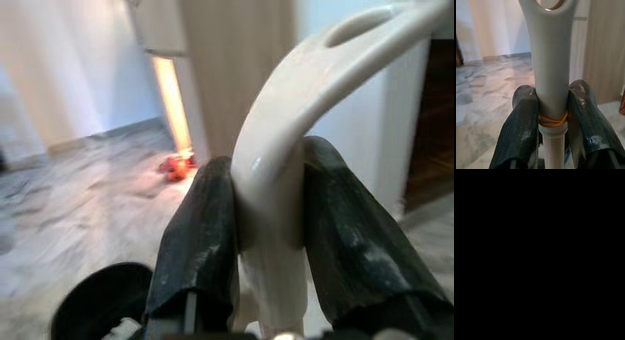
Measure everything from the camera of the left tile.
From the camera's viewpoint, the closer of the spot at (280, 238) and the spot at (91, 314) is the spot at (280, 238).
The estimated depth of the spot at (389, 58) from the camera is 0.079 m.
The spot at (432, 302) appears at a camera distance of 0.074 m.
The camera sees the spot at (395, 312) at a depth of 0.074 m.
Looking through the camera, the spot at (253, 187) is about 0.069 m away.
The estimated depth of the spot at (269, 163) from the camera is 0.064 m.
